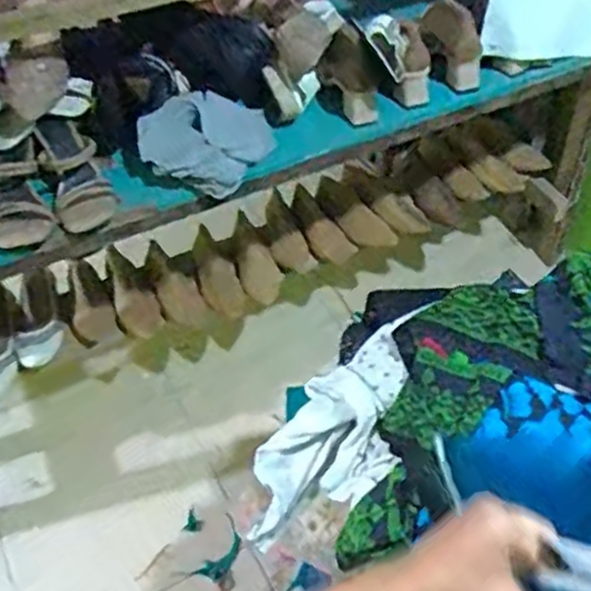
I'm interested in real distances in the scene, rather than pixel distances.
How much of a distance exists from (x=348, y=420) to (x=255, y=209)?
801mm

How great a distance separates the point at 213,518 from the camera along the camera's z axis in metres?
1.426

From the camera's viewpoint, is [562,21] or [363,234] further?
[363,234]

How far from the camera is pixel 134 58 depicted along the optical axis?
1.187 metres

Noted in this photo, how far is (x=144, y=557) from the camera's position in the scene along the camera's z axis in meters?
1.422

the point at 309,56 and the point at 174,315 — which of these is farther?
the point at 174,315

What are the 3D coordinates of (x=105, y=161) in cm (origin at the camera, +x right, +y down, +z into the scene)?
(-28.8, -20.5, 117.7)

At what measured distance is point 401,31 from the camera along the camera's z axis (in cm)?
115.9

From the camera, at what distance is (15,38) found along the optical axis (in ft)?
3.479

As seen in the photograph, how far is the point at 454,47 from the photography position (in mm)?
1199

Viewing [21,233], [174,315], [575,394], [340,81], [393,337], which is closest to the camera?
[575,394]

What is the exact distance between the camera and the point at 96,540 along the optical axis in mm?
1448

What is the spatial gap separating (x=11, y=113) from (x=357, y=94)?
0.517m

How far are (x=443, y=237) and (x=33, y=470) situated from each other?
110.5cm

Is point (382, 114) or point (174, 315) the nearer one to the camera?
point (382, 114)

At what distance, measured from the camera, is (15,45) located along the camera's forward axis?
3.548 ft

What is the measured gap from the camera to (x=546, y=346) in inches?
32.82

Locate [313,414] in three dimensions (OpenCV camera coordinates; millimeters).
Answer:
(23, 152, 941)

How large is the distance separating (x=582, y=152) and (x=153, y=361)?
1026 mm

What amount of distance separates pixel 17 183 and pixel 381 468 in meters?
0.639

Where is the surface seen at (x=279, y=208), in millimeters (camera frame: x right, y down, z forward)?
(-33, -190, 1634)

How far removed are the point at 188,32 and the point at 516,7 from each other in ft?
1.813

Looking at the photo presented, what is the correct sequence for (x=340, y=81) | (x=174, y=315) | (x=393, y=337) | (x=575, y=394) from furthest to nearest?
(x=174, y=315) > (x=340, y=81) > (x=393, y=337) > (x=575, y=394)
